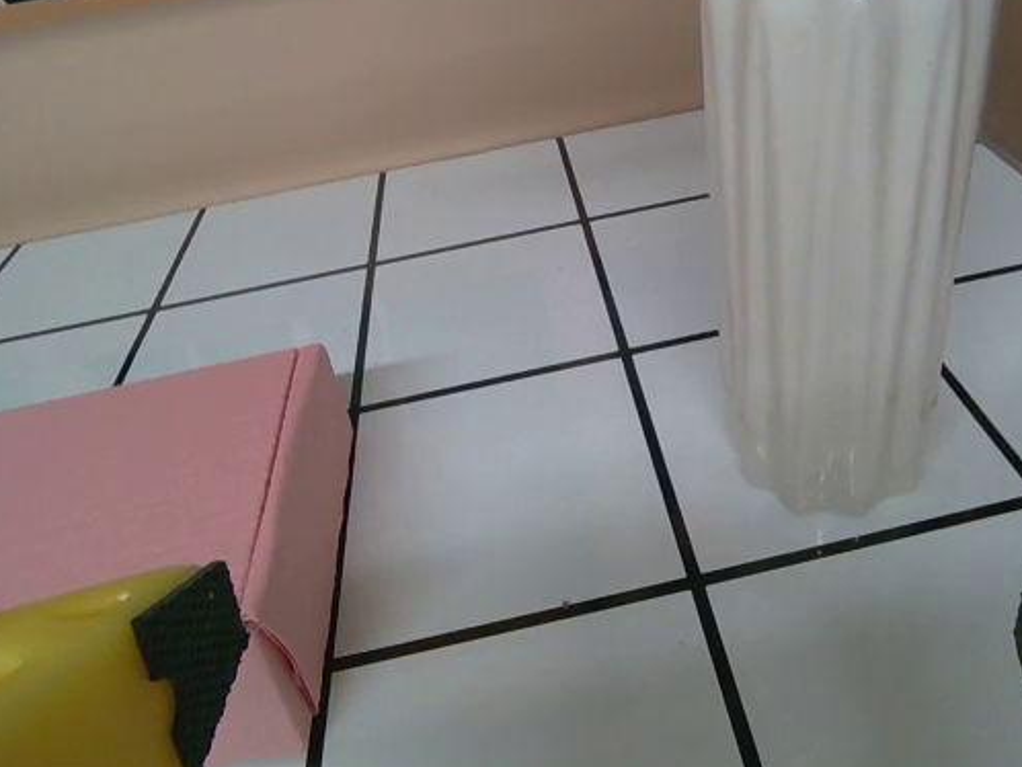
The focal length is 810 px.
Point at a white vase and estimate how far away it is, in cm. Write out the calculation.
Location: (846, 218)
Endpoints: (710, 144), (972, 164)
Apparent span = √((972 − 710)² + (164 − 144)²) = 263 px
Physical span ≈ 5.6 cm
Depth = focal length × physical span ÷ apparent span = 810 × 5.6 ÷ 263 = 17.2 cm
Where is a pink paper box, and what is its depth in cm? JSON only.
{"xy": [118, 505], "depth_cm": 20.7}
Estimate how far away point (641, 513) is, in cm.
23.7
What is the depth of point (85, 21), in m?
0.416
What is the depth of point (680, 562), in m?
0.222
